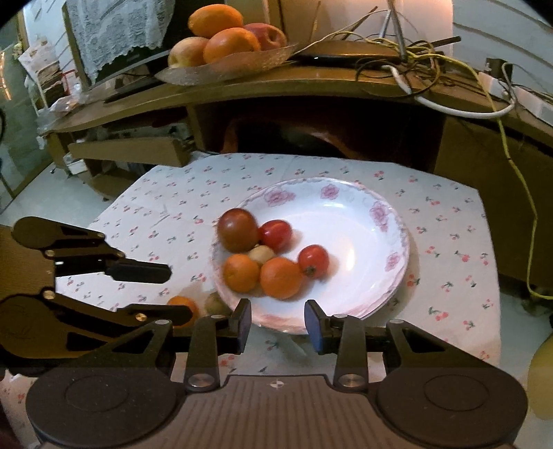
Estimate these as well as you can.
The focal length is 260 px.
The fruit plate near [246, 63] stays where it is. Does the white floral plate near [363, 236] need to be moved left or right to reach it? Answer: Left
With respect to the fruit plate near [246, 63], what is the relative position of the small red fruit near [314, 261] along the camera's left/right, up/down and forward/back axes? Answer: Right 74 mm / down 264 mm / back 71 mm
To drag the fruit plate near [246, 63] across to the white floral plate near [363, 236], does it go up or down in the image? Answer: Down
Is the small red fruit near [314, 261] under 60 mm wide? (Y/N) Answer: Y
